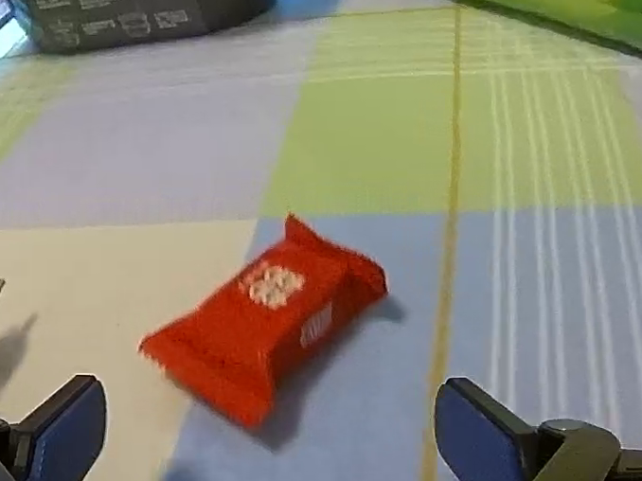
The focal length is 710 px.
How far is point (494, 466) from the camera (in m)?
0.102
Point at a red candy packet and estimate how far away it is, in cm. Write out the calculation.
Location: (305, 289)
Edges: (192, 391), (335, 244)
Span in pixels = √((335 − 192)² + (391 − 244)²) = 205 px
Real span ≈ 6.1 cm
Depth = focal length × real span ÷ span in pixels = 710 × 6.1 ÷ 205 = 21.1 cm
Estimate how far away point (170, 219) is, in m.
0.269
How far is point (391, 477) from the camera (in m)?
0.170
